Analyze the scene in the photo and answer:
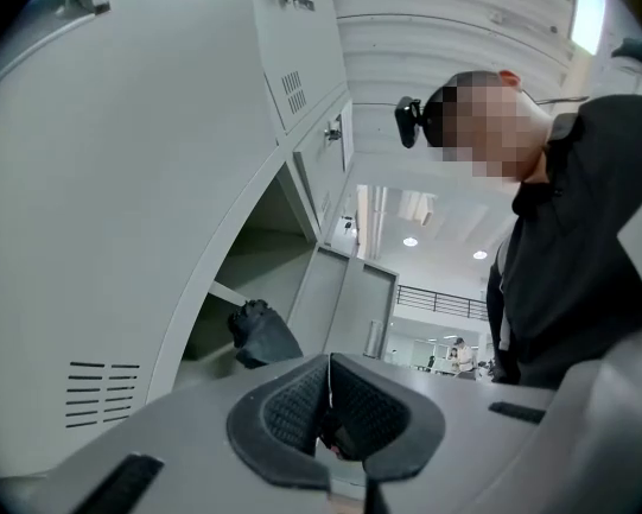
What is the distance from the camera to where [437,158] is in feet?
4.629

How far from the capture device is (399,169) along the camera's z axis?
4.892ft

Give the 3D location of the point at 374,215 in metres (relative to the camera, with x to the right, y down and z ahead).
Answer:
(1.403, -1.117, 4.599)

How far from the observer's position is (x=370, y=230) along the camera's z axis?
5.113 m

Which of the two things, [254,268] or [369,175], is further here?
[369,175]

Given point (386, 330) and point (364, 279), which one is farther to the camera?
point (364, 279)

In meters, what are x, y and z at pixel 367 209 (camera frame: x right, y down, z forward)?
(1.148, -1.203, 4.362)

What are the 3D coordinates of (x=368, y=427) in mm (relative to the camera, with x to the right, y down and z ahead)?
(23, 83, 64)

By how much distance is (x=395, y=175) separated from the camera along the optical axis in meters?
1.476

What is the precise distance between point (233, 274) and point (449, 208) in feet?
15.537

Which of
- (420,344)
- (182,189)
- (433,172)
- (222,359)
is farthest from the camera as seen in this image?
(420,344)

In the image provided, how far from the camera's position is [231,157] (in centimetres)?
17.5

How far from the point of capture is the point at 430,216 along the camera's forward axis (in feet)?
13.382

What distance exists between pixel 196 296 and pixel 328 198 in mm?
418

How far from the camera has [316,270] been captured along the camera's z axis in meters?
0.469

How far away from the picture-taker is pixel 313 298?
43.8 centimetres

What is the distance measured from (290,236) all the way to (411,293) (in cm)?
584.8

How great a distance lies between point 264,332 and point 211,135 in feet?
0.793

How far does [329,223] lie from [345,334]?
0.326 metres

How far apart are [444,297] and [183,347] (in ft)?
21.550

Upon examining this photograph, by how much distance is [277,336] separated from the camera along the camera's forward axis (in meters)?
0.241

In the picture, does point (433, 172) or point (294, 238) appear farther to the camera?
point (433, 172)

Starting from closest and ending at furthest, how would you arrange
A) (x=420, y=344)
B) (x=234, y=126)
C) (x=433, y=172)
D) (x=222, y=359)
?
(x=234, y=126), (x=222, y=359), (x=433, y=172), (x=420, y=344)
